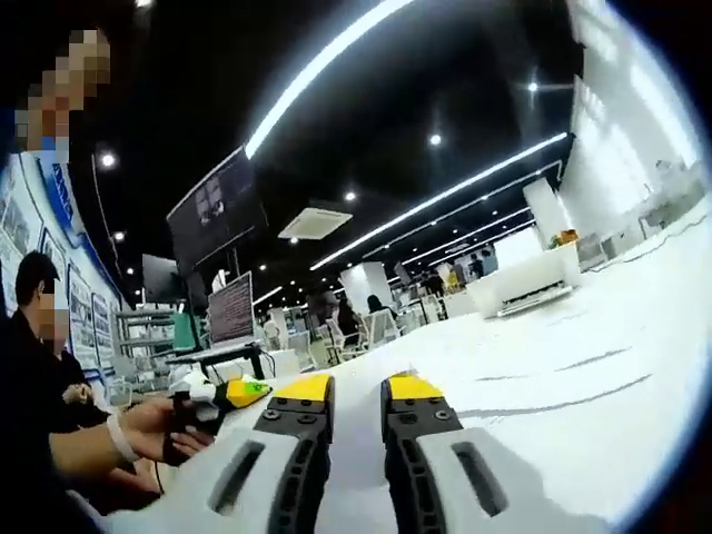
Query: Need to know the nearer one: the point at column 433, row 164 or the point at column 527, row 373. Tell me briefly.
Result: That would be the point at column 527, row 373.
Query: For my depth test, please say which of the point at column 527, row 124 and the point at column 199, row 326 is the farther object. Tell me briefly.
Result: The point at column 527, row 124 is more distant.
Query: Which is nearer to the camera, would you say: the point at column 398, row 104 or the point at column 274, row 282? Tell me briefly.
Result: It looks like the point at column 398, row 104 is nearer.
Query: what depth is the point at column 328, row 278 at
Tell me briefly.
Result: That's 6.04 m.
